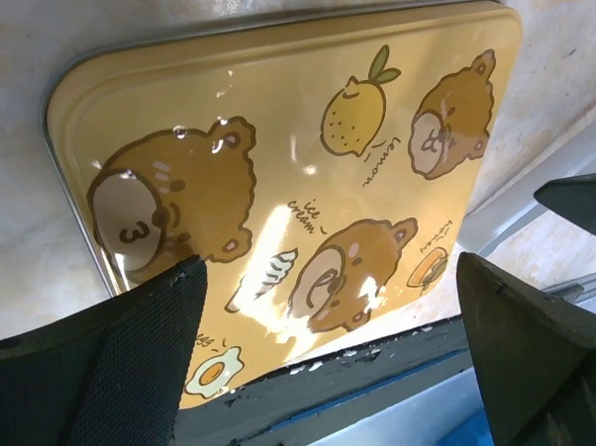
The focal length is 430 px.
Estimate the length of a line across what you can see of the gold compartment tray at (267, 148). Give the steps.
Actual size: about 18.0 cm
Edge pixels: (93, 254), (515, 57)
Size in pixels = sqrt((515 - 93)^2 + (254 - 57)^2) = 466 px
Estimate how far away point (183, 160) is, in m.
0.124
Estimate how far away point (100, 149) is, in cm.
10.8
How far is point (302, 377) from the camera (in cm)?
29.0
